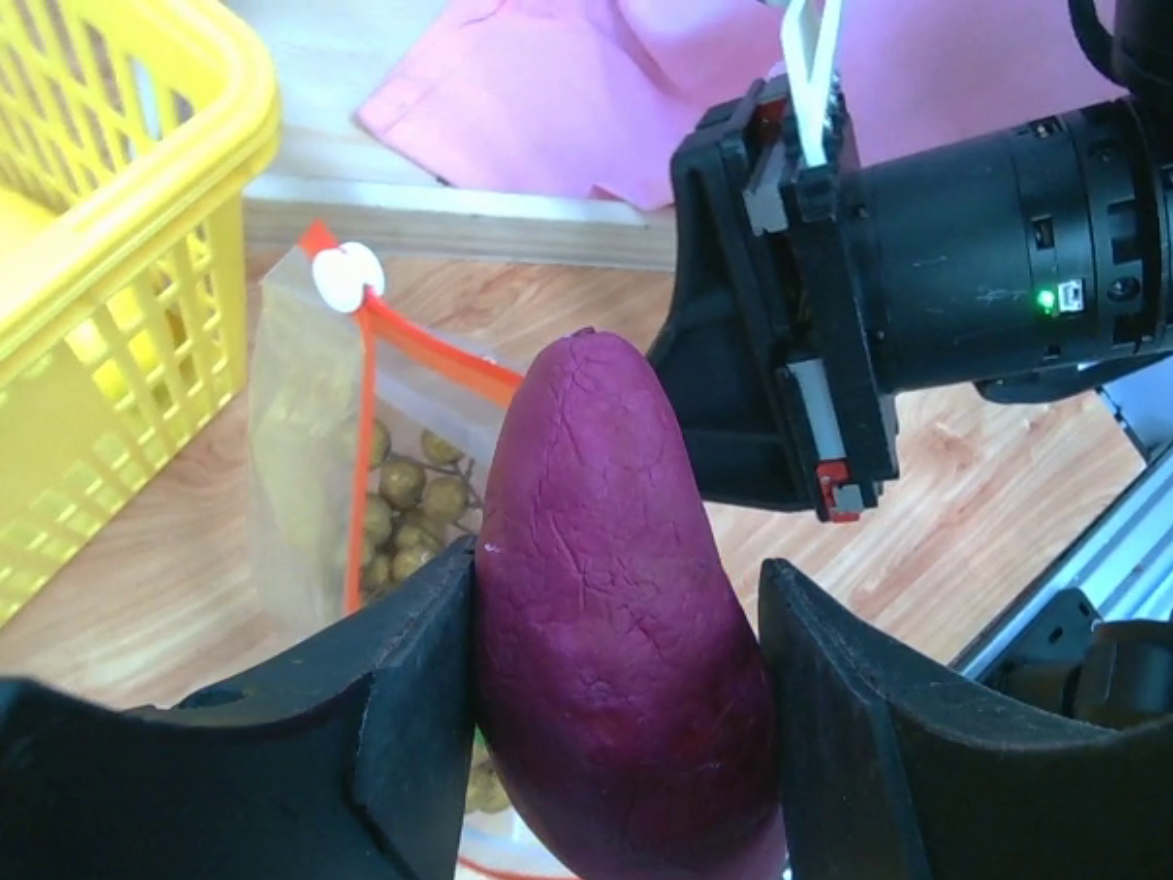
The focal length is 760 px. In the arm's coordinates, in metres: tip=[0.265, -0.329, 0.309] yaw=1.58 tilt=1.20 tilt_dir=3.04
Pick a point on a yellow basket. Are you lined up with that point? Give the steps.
Yellow basket: pixel (158, 338)
Going straight down, the gripper lands at: (628, 566)
Error right in the picture ≈ -0.137 m
Error up in the picture ≈ 0.095 m
Picture right, in the arm's axes = (cos(yaw), sin(yaw)) = (cos(1.58), sin(1.58)) = (-0.009, 1.000)
Picture up, in the arm's axes = (-sin(yaw), cos(yaw)) = (-1.000, -0.009)
Move = error right × picture right + error up × picture up = -0.137 × (-0.009, 1.000) + 0.095 × (-1.000, -0.009) = (-0.094, -0.138) m
New position = tip + move = (0.265, -0.329) + (-0.094, -0.138) = (0.171, -0.467) m
Distance to move = √((-0.094)² + (-0.138)²) = 0.167 m
Lined up (within 0.02 m)? 0.167 ≥ 0.02, so no
